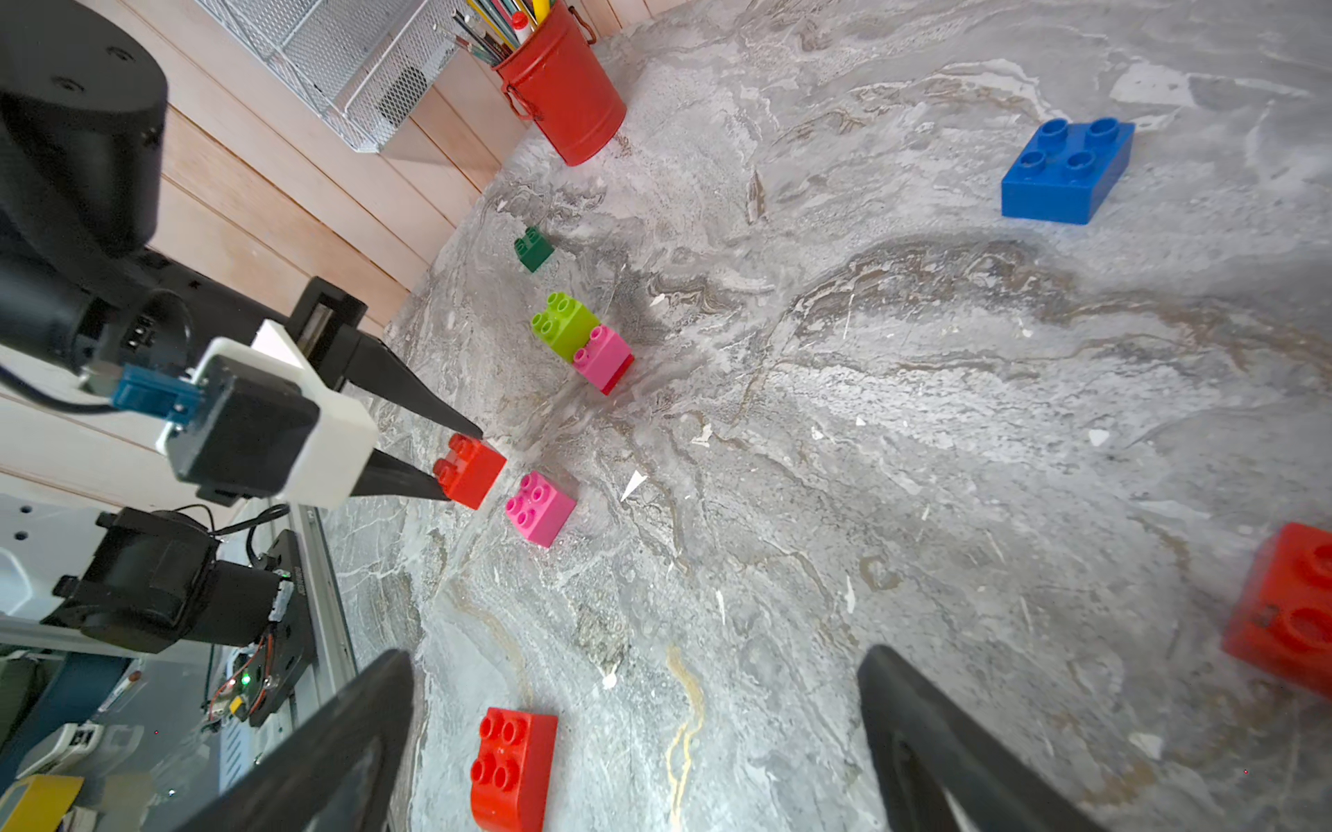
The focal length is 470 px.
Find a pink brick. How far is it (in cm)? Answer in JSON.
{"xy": [538, 509], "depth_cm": 28.6}
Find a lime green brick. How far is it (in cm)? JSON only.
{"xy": [566, 324], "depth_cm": 28.9}
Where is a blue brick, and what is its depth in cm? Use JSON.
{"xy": [1070, 163], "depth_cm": 19.0}
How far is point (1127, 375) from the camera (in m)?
0.17
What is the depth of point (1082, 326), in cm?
18.2
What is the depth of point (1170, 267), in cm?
17.4
